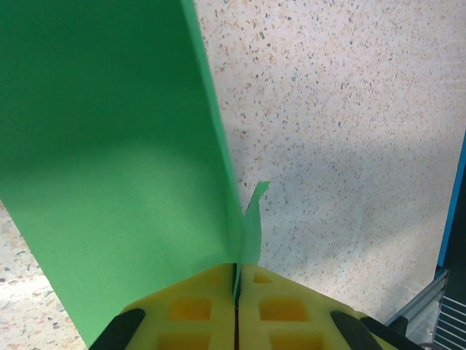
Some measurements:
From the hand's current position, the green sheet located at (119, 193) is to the left.
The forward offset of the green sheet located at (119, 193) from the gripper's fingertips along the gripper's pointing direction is 5.1 centimetres.
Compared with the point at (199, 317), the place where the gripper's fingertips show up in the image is higher.
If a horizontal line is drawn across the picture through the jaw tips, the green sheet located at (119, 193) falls above it.
